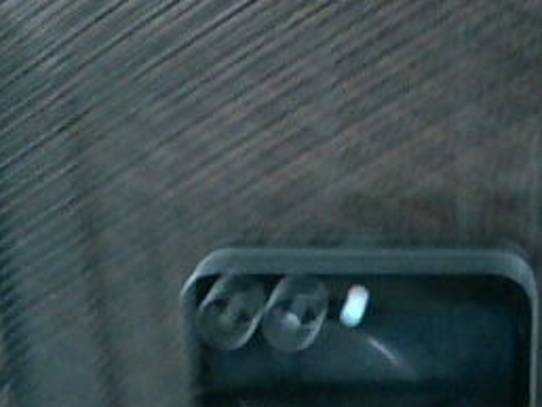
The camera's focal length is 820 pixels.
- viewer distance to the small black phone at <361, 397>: 233 mm.
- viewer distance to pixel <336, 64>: 232 mm.
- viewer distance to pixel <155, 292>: 265 mm.
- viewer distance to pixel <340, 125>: 237 mm.
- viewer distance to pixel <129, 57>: 243 mm.
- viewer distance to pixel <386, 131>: 235 mm.
